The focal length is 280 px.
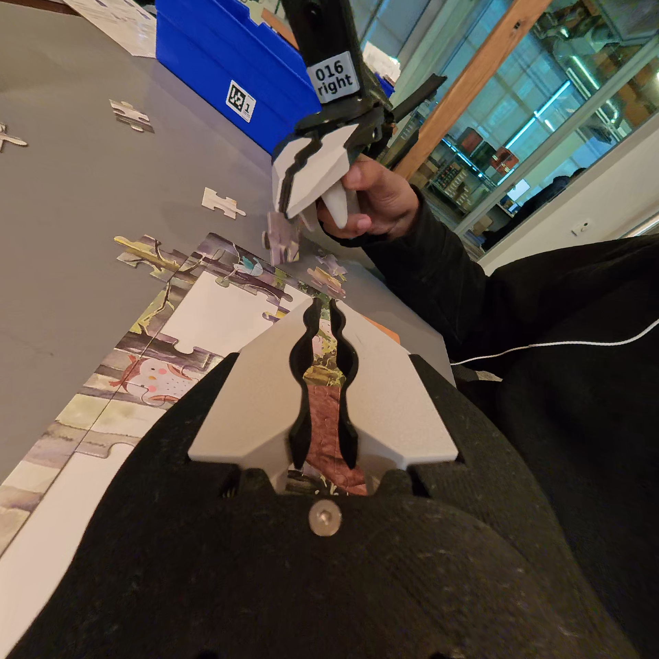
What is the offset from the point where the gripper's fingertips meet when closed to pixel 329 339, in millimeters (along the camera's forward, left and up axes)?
(89, 0, -23)

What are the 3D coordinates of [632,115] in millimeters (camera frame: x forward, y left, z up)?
(3388, -3712, 2622)

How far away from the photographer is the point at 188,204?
24.5 centimetres

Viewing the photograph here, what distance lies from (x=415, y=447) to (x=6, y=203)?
0.24 m

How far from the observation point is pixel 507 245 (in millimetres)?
2747

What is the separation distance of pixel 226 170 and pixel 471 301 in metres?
0.35

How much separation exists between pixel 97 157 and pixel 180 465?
0.891 feet

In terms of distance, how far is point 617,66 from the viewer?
3369mm

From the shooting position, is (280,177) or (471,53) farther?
(471,53)

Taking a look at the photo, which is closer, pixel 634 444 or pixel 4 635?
pixel 4 635

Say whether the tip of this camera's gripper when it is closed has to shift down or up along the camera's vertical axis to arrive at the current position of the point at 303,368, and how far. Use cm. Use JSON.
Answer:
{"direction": "down", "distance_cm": 2.9}

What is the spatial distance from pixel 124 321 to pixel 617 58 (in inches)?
226.15

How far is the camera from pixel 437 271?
33.8 cm

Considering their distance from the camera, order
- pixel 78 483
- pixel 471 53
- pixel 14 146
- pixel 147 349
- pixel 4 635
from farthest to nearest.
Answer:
pixel 471 53 > pixel 14 146 > pixel 147 349 > pixel 78 483 > pixel 4 635

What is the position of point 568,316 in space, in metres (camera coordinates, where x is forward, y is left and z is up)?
(0.308, -0.266, 0.014)

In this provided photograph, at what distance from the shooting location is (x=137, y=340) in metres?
0.15

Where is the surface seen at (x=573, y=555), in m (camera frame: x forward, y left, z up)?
(0.183, -0.162, -0.150)

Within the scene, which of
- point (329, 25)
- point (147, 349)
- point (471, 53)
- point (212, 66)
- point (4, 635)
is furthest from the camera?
point (471, 53)

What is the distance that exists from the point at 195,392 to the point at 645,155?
3.45m

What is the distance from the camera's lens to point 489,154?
478.6 cm

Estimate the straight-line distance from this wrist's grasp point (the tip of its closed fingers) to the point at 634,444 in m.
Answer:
0.25

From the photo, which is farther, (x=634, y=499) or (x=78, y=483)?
(x=634, y=499)

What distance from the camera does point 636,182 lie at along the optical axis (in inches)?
86.73

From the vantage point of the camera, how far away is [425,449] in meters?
0.07

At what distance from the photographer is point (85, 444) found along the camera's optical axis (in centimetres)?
11.6

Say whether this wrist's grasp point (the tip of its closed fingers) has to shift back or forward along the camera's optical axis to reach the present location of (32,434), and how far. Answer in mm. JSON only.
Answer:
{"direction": "back", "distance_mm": 43}

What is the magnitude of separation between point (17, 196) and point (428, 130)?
2870mm
